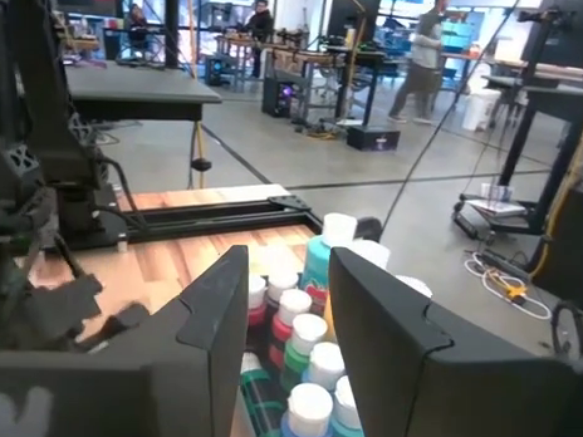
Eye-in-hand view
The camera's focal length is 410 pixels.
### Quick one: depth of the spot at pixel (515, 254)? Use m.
2.623 m

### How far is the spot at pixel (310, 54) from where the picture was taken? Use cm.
457.5 cm

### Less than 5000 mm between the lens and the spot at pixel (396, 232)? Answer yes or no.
yes

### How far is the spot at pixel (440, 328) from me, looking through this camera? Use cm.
6.7 cm

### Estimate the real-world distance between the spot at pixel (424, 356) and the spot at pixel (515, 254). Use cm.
290.8 cm

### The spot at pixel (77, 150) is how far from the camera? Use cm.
46.8 cm

